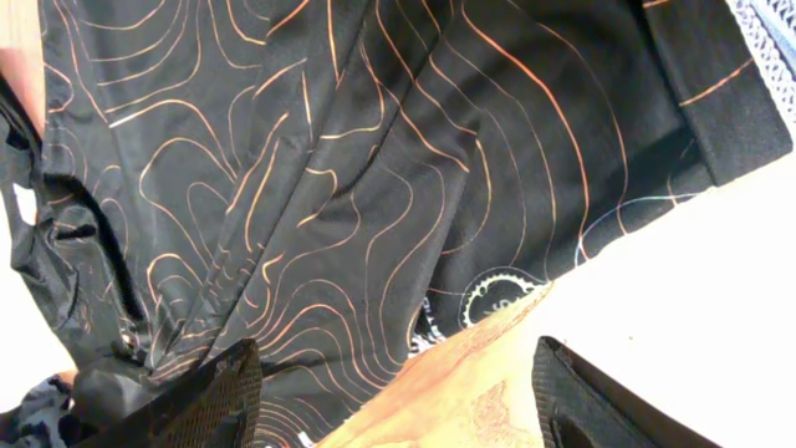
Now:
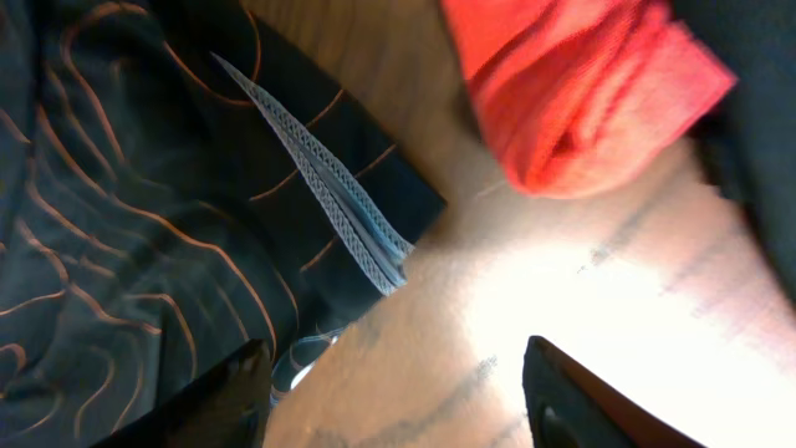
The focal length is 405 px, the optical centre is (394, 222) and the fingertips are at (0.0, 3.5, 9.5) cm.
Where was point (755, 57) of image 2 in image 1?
out of view
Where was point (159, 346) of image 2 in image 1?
[463, 187]
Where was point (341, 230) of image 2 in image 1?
[758, 54]
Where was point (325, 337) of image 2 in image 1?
[670, 201]
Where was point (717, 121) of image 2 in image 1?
out of view
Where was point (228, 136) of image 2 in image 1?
out of view
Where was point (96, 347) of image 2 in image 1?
[404, 180]
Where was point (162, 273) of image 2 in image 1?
[485, 107]
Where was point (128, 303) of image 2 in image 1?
[448, 134]
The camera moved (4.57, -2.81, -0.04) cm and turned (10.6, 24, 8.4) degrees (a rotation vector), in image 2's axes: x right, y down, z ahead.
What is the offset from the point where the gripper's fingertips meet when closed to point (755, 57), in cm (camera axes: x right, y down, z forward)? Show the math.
In image 1: out of view, so can't triangulate
Estimated depth ≈ 8.8 cm
Right of the camera = (x - centre x) · depth / focal length = (755 - 394) · 8.8 / 405 = 7.8 cm
Down from the camera = (y - centre y) · depth / focal length = (57 - 222) · 8.8 / 405 = -3.6 cm
Offset = (right, down, depth) - fingertips = (7.8, -3.6, 8.8) - (0.0, 3.5, 9.5) = (7.8, -7.1, -0.7) cm
Between the fingers? no
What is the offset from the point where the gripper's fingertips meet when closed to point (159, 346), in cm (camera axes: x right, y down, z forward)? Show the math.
In image 1: (463, 187)
Lens distortion: small
Without the rotation = (463, 187) rotated by (-10.6, -24, -8.4) degrees = (290, 266)
Shift in x = 290 - 159 = 131 px
Pixels from centre = 290 - 394 = -104 px
Depth = (focal length · move right - pixels from centre · move ahead) / shift = (405 · 4.57 - (-104) · (-0.04)) / 131 = (1850.85 - 4.16) / 131 = 1846.69 / 131 = 14.1 cm
Right of the camera = (x - centre x) · depth / focal length = (159 - 394) · 14.1 / 405 = -8.2 cm
Down from the camera = (y - centre y) · depth / focal length = (346 - 222) · 14.1 / 405 = 4.3 cm
Offset = (right, down, depth) - fingertips = (-8.2, 4.3, 14.1) - (0.0, 3.5, 9.5) = (-8.2, 0.8, 4.6) cm
Between the fingers? no
